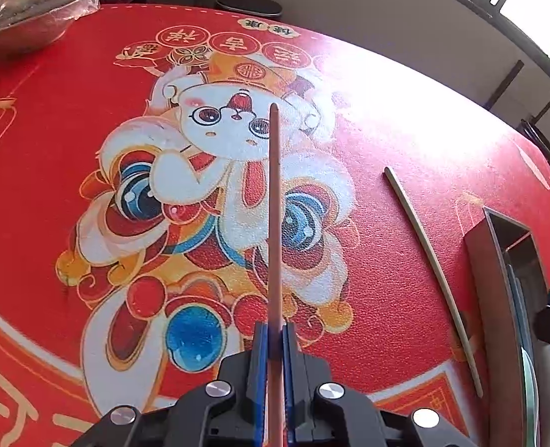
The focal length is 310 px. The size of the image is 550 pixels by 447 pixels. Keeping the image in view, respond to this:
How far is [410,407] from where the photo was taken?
0.165m

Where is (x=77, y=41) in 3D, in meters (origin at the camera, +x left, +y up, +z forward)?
(0.269, 0.261, 0.308)

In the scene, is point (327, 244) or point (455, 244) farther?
point (455, 244)

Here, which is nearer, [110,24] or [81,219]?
[81,219]

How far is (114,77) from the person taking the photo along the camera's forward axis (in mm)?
272

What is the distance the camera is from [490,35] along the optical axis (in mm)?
891

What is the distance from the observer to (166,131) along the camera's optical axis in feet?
0.794

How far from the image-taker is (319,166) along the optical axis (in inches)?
10.32

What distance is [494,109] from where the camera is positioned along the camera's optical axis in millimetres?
1192

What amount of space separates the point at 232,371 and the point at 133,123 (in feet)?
0.760

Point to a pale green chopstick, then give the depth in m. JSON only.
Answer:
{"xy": [438, 270], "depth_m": 0.228}

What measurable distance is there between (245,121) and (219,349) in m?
0.198

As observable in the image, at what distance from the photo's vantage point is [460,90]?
1171 millimetres

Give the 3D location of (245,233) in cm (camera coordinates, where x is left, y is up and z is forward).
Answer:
(2.0, -0.7, 20.7)

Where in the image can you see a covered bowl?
(24,18)

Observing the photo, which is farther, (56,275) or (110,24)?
(110,24)

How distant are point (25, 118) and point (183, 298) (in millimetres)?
248

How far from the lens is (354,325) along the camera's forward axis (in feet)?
0.621

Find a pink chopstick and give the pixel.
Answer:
(273, 229)

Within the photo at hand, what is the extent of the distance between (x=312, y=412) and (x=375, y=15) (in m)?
1.302
